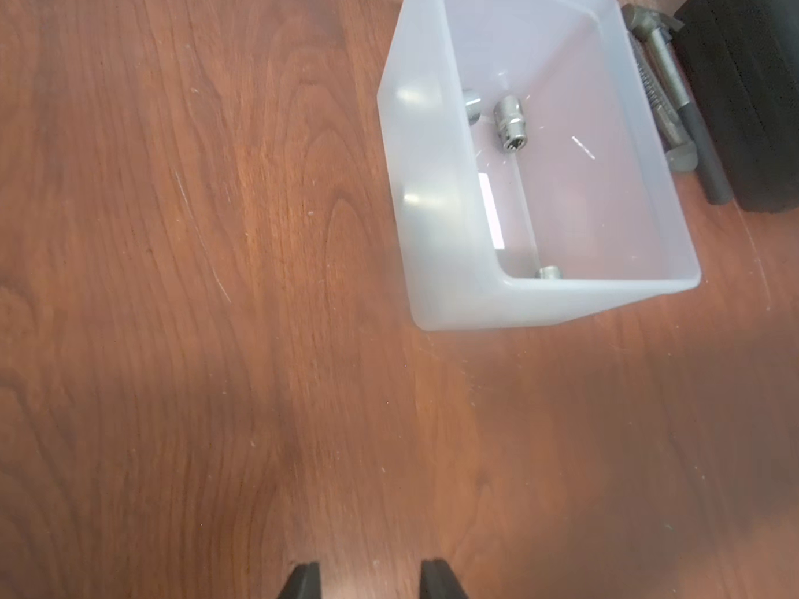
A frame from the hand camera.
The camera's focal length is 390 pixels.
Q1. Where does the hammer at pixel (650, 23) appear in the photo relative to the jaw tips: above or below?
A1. In the photo, the hammer at pixel (650, 23) is above the jaw tips.

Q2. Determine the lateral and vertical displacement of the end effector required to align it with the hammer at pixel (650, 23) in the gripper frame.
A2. That's 23.1 cm to the right and 17.0 cm up.

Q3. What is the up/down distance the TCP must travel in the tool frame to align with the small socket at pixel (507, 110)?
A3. Should be 10.3 cm up.

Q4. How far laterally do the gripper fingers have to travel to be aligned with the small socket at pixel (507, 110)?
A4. For the small socket at pixel (507, 110): 8.0 cm to the right.

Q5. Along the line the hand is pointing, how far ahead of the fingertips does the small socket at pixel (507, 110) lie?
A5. 20.6 cm forward.

